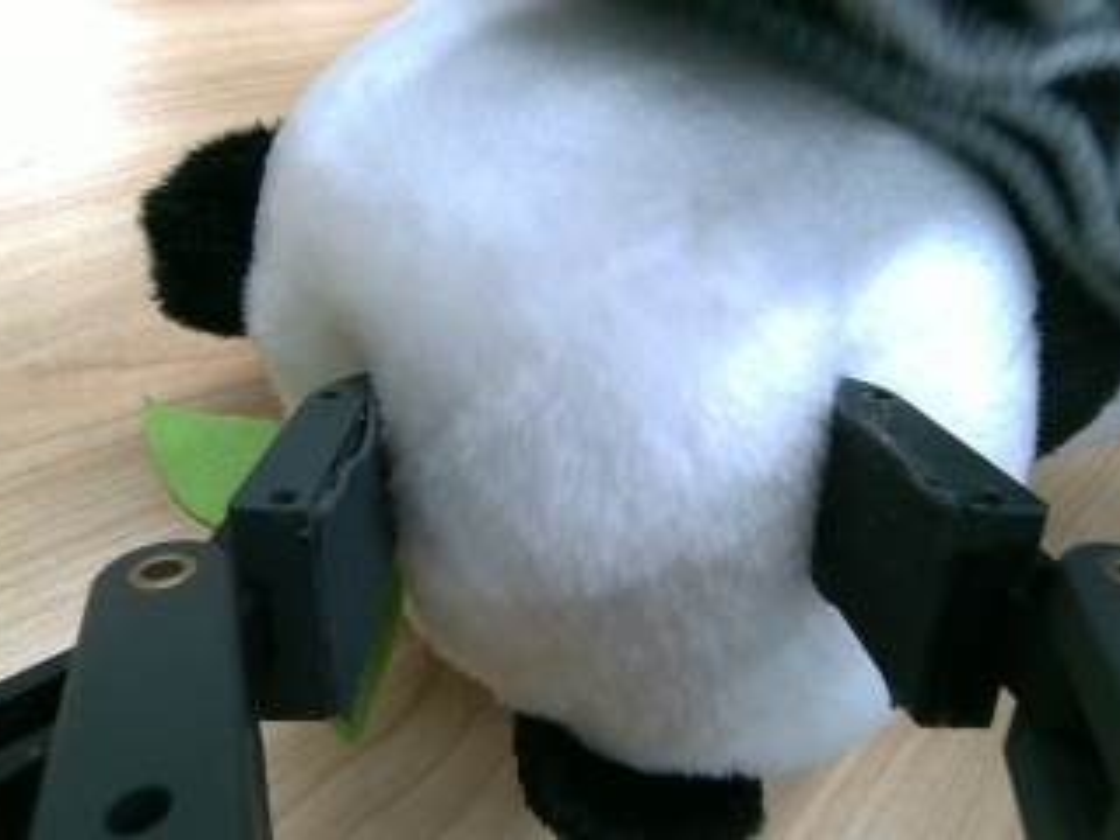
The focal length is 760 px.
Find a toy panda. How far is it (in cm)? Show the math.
Position in the image: (565, 218)
Opposite edges: (406, 581), (844, 99)
Size in the image = sqrt((844 - 406)^2 + (581 - 99)^2) = 651 px
Real size: about 9.0 cm
Distance from the camera = focal length * real size / size in the image = 760 * 9.0 / 651 = 10.5 cm
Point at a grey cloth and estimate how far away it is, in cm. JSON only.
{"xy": [1093, 96], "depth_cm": 10.4}
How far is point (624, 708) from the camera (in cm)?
10.1
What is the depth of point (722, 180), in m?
0.100
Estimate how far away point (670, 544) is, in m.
0.092
